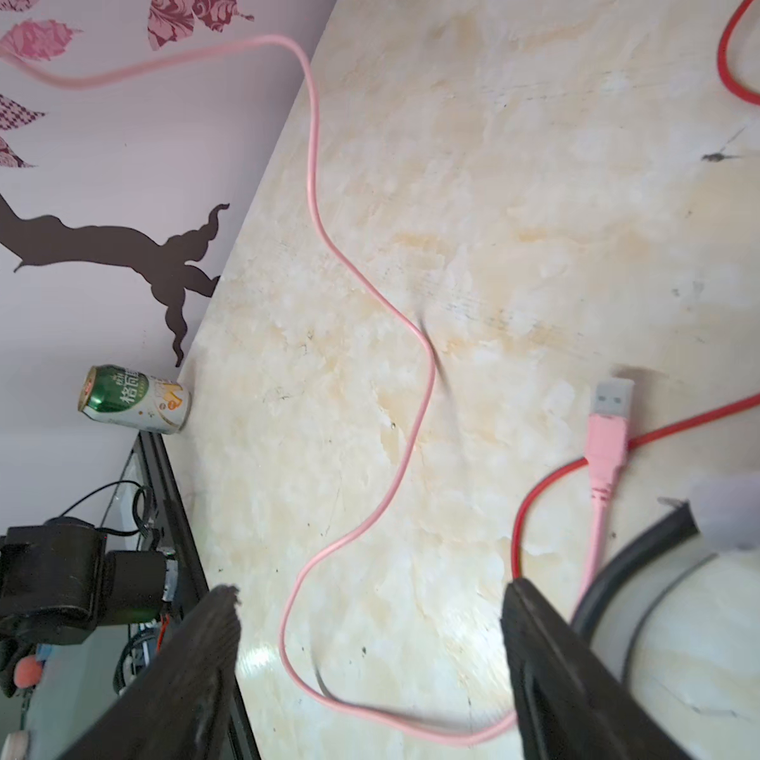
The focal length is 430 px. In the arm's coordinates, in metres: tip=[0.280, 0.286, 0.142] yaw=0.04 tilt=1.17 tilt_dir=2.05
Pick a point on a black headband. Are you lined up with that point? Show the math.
Black headband: pixel (627, 578)
Where the gripper would land if lowered vertically: (587, 607)
Gap right in the picture: about 0.028 m
Gap up in the picture: about 0.006 m
Picture right, in the arm's axes = (cos(yaw), sin(yaw)) = (cos(0.04), sin(0.04)) = (0.999, 0.040)
Picture up, in the arm's axes = (-sin(yaw), cos(yaw)) = (-0.040, 0.999)
Move = gap right * picture right + gap up * picture up = 0.028 * (0.999, 0.040) + 0.006 * (-0.040, 0.999) = (0.028, 0.007) m
New position = tip + move = (0.280, 0.286) + (0.028, 0.007) = (0.308, 0.293) m
Length of the move = sqrt(0.028^2 + 0.007^2) = 0.029 m
Lined up (within 0.02 m)? 0.029 >= 0.02, so no
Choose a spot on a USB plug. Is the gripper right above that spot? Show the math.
USB plug: pixel (608, 428)
Where the gripper would land if lowered vertically: (587, 607)
Gap right in the picture: about 0.028 m
Gap up in the picture: about 0.061 m
Picture right, in the arm's axes = (cos(yaw), sin(yaw)) = (cos(0.04), sin(0.04)) = (0.999, 0.040)
Picture up, in the arm's axes = (-sin(yaw), cos(yaw)) = (-0.040, 0.999)
Move = gap right * picture right + gap up * picture up = 0.028 * (0.999, 0.040) + 0.061 * (-0.040, 0.999) = (0.026, 0.062) m
New position = tip + move = (0.280, 0.286) + (0.026, 0.062) = (0.306, 0.348) m
Length of the move = sqrt(0.026^2 + 0.062^2) = 0.067 m
Lined up (within 0.02 m)? 0.067 >= 0.02, so no
